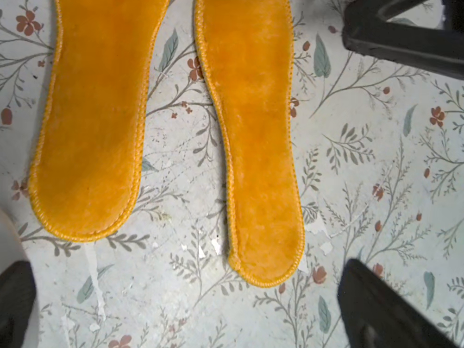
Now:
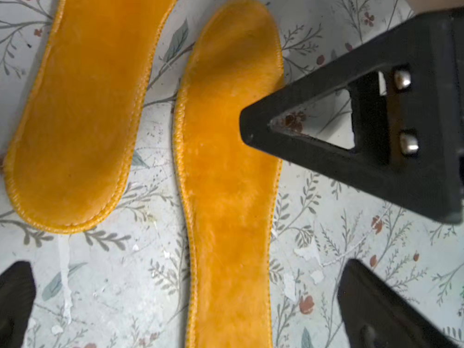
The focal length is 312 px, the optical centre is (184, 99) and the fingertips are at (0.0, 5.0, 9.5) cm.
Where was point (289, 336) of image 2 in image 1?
[306, 306]
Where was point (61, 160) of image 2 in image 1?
[78, 176]
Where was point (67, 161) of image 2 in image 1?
[84, 177]
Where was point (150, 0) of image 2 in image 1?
[140, 17]
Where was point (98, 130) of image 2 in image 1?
[108, 145]
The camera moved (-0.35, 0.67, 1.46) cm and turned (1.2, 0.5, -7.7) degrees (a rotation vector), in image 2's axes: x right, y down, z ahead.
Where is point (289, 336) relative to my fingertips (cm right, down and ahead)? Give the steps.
In image 1: (306, 306)
Lens distortion: small, but non-square pixels can throw off triangulation
Depth ≈ 20.2 cm
Right of the camera ≈ 6.8 cm
Down from the camera ≈ 14.4 cm
From the fingertips = (right, down, depth) − fingertips = (6.8, 14.4, 20.2) − (0.0, 5.0, 9.5) = (6.8, 9.4, 10.7) cm
Between the fingers? no
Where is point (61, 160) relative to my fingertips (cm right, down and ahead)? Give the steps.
In image 1: (78, 176)
Lens distortion: small
Without the rotation = (78, 176) rotated by (-1.2, -0.5, 7.7) degrees = (65, 168)
Parallax in y = 168 − 160 = 8 px, too small to triangulate
Depth ≈ 15.6 cm
Right of the camera ≈ -6.1 cm
Down from the camera ≈ 2.8 cm
From the fingertips = (right, down, depth) − fingertips = (-6.1, 2.8, 15.6) − (0.0, 5.0, 9.5) = (-6.1, -2.2, 6.1) cm
Between the fingers? no
